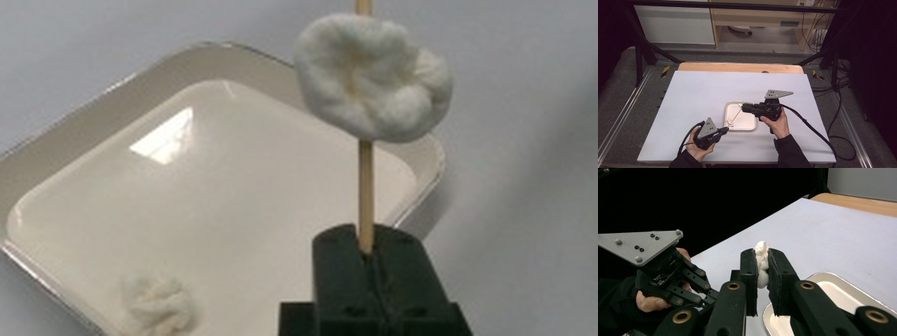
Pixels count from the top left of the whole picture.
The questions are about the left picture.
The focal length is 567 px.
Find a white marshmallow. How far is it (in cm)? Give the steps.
Position in the image: (372, 77)
Edge pixels: (343, 129), (399, 24)
Apparent size = √((399 - 343)² + (129 - 24)²) = 119 px
Real size ≈ 2.0 cm
Distance = focal length × real size / apparent size = 567 × 2.0 / 119 = 9.5 cm
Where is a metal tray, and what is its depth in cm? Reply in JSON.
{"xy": [37, 163], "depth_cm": 24.1}
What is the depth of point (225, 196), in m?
0.238
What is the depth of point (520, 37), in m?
0.318
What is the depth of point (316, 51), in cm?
9.6
